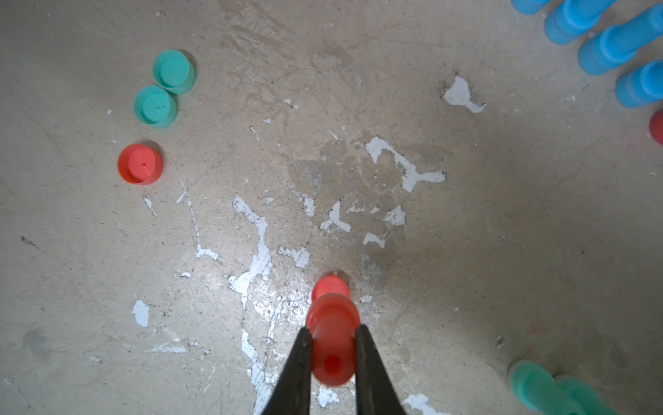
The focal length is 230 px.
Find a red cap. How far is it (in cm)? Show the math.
Position in the image: (139, 160)
Endpoints: (117, 164), (162, 164)
Size in the image = 162 - 117 = 45 px
Physical size: about 3.0 cm
Distance = focal length * physical size / size in the image = 230 * 3.0 / 45 = 15.3 cm
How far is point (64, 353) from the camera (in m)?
0.163
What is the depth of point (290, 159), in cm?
17.0
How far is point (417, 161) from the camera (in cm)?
17.1
